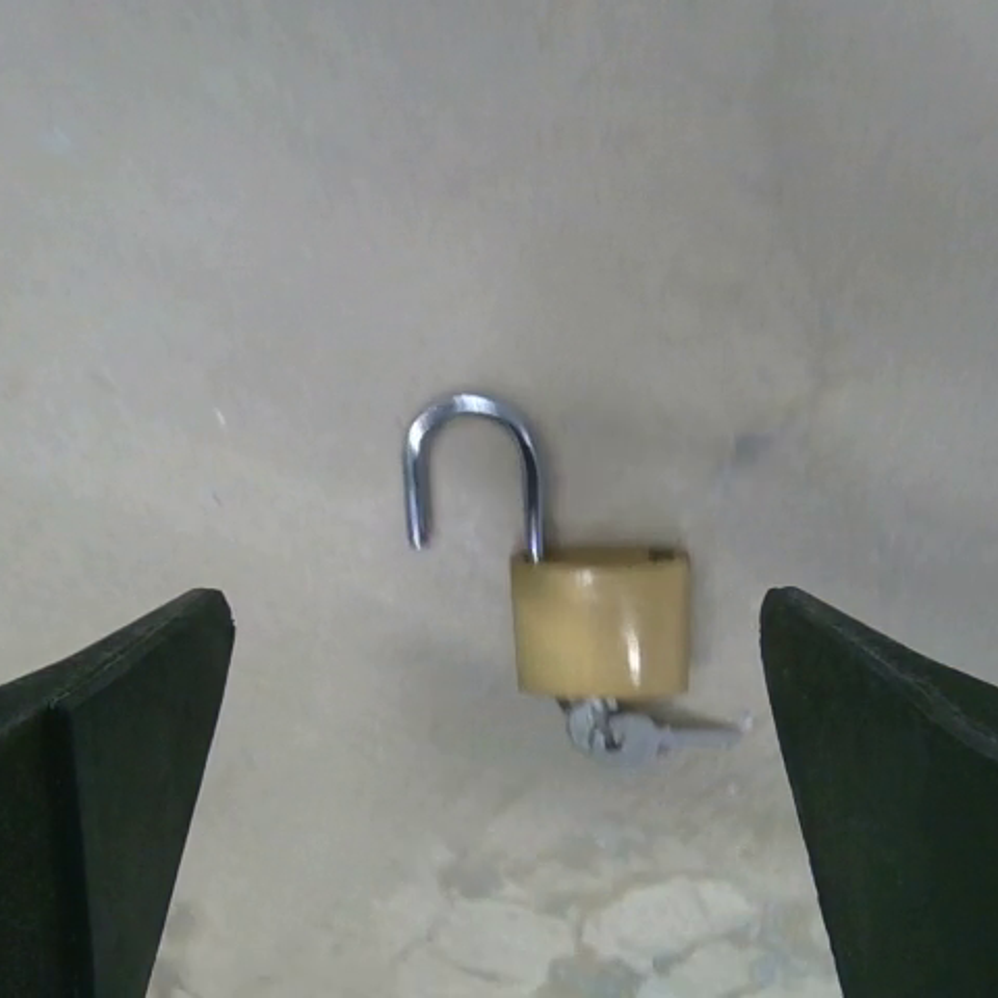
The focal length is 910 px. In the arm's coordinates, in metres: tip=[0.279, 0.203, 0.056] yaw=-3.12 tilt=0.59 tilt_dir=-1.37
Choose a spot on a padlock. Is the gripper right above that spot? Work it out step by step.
Padlock: pixel (599, 597)
Going straight down, the gripper lands at: (521, 520)
Error right in the image ≈ 0.017 m
Error up in the image ≈ -0.012 m
Image right, in the arm's axes = (cos(yaw), sin(yaw)) = (cos(-3.12), sin(-3.12)) = (-1.000, -0.022)
Image up, in the arm's axes = (-sin(yaw), cos(yaw)) = (0.022, -1.000)
Move = error right · image right + error up · image up = 0.017 · (-1.000, -0.022) + (-0.012) · (0.022, -1.000) = (-0.017, 0.012) m
New position = tip + move = (0.279, 0.203) + (-0.017, 0.012) = (0.262, 0.215) m
Distance to move = √((-0.017)² + 0.012²) = 0.021 m
Lined up (within 0.02 m)? 0.021 ≥ 0.02, so no
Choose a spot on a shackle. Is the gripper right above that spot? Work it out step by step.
Shackle: pixel (464, 404)
Going straight down, the gripper lands at: (521, 520)
Error right in the image ≈ -0.012 m
Error up in the image ≈ 0.024 m
Image right, in the arm's axes = (cos(yaw), sin(yaw)) = (cos(-3.12), sin(-3.12)) = (-1.000, -0.022)
Image up, in the arm's axes = (-sin(yaw), cos(yaw)) = (0.022, -1.000)
Move = error right · image right + error up · image up = -0.012 · (-1.000, -0.022) + 0.024 · (0.022, -1.000) = (0.013, -0.024) m
New position = tip + move = (0.279, 0.203) + (0.013, -0.024) = (0.292, 0.179) m
Distance to move = √(0.013² + (-0.024)²) = 0.027 m
Lined up (within 0.02 m)? 0.027 ≥ 0.02, so no
